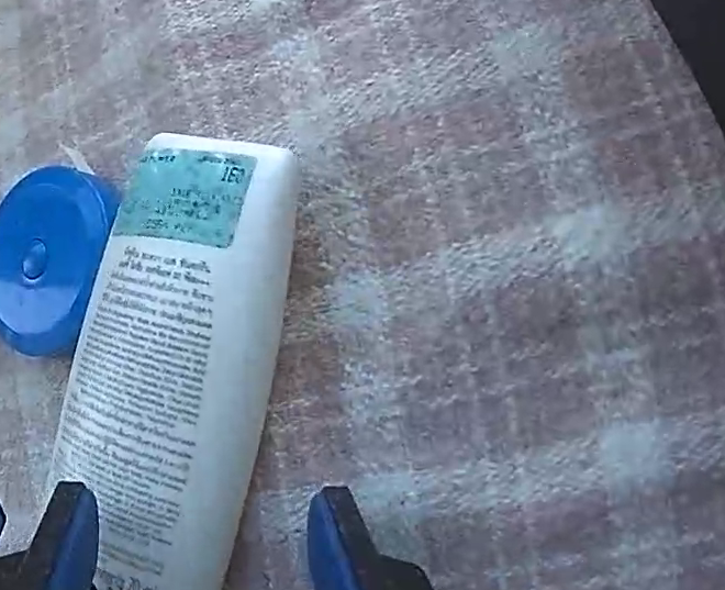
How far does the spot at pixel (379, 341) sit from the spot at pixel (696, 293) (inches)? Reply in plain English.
A string stretched from the spot at pixel (696, 293) to the spot at pixel (379, 341) would measure 2.4 in.

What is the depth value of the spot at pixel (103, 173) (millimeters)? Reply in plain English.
In camera coordinates, the spot at pixel (103, 173) has a depth of 163 mm.

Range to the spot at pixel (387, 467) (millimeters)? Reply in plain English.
The spot at pixel (387, 467) is at a depth of 128 mm.

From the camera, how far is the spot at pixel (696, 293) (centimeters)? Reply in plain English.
From the viewpoint of this photo, the spot at pixel (696, 293) is 11.1 cm away.

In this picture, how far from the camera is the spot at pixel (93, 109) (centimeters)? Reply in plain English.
The z-distance from the camera to the spot at pixel (93, 109) is 16.7 cm.

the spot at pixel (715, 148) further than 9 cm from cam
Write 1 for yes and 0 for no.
1

